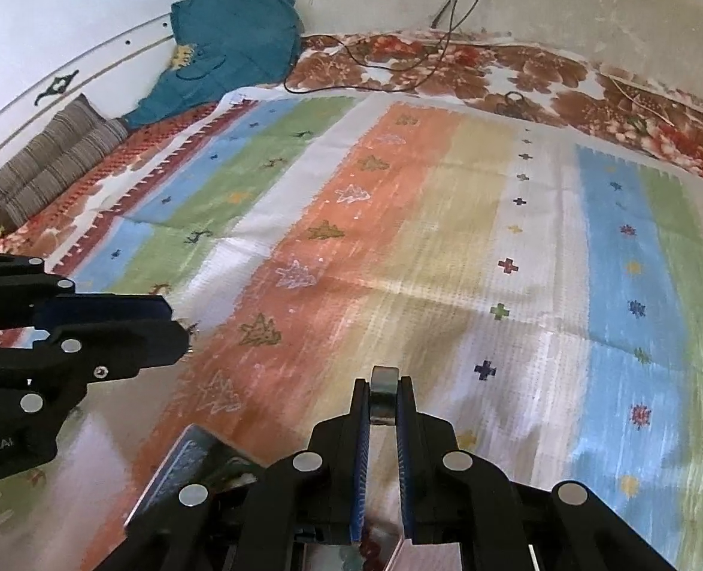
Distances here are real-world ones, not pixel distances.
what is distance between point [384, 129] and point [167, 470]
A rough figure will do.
approx 52 centimeters
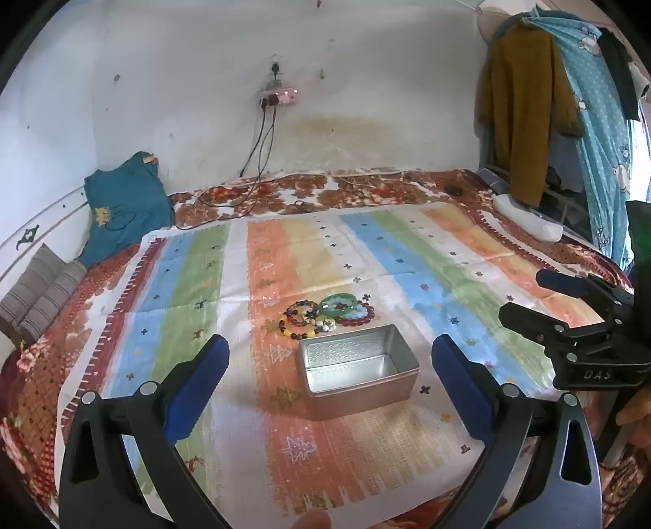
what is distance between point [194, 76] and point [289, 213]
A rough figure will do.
approx 81 centimeters
